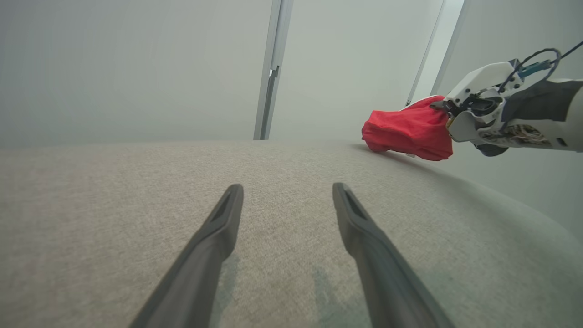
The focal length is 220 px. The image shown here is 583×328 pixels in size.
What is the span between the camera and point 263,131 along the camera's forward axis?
75.8 centimetres

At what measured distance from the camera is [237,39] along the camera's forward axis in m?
0.57

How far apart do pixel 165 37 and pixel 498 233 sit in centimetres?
65.3

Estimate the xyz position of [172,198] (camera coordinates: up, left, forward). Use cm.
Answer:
(-1.7, 8.1, 15.2)

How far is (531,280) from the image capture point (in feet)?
0.53

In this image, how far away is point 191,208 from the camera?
0.15 m

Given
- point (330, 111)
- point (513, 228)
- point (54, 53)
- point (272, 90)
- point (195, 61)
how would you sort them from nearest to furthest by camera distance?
point (513, 228) → point (54, 53) → point (195, 61) → point (272, 90) → point (330, 111)

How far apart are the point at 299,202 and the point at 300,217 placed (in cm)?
2.1

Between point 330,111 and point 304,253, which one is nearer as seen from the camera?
point 304,253

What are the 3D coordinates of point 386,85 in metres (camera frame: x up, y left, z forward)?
(0.427, -0.459, 1.065)

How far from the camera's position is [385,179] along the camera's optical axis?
0.28 m

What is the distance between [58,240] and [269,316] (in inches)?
4.23

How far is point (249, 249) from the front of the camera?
0.12 meters

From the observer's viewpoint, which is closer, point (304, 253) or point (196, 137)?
point (304, 253)

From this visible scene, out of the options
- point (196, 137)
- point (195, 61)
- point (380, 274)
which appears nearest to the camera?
point (380, 274)

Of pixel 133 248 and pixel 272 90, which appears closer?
pixel 133 248

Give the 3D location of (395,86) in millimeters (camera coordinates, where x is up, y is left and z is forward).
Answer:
(442, -528, 1116)

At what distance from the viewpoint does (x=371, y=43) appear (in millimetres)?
886

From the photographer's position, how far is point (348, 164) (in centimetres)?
31.3

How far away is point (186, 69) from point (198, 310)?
591mm

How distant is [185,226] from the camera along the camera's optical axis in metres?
0.13

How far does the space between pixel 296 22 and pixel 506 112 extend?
0.59 meters

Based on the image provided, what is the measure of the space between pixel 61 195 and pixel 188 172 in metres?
0.08
